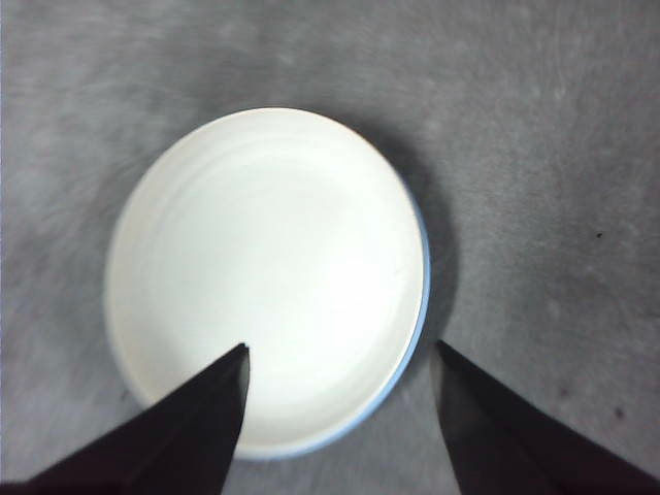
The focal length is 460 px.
Operator: how far is it point x=208, y=297 to point x=521, y=282
[centimeters] Number only.
Robot: 19.4
Operator: Which is closer to the camera if you compare point x=513, y=364 and point x=337, y=67?
Robot: point x=513, y=364
Operator: Checking: how far is point x=521, y=282 from my camera right now? [centimeters] Number only.
Robot: 24.5
Operator: What is the distance between the camera and point x=625, y=202? [centimeters] Number only.
Robot: 23.5
Operator: Is point x=459, y=422 more in the foreground than point x=208, y=297?
Robot: Yes.
Operator: Depth reading at point x=620, y=237? [centimeters] Number only.
Robot: 23.2
Operator: Distance of point x=459, y=422 relative to point x=337, y=67? [centimeters] Number only.
Robot: 28.1
Operator: dist point x=620, y=237 to point x=625, y=202? [centimeters] Number only.
Robot: 1.9
